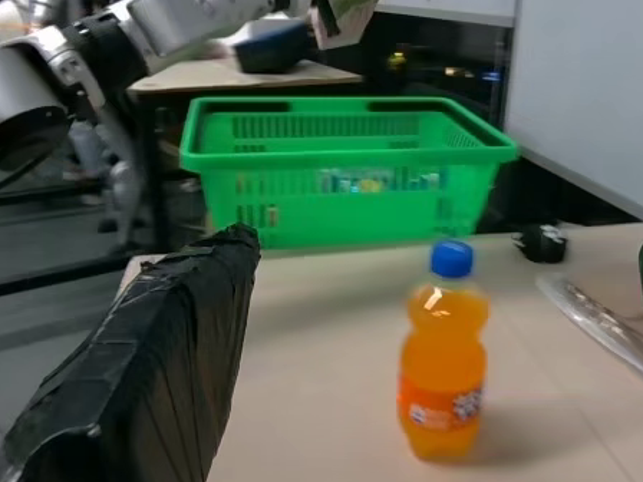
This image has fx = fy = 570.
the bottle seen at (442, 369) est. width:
5.5 centimetres
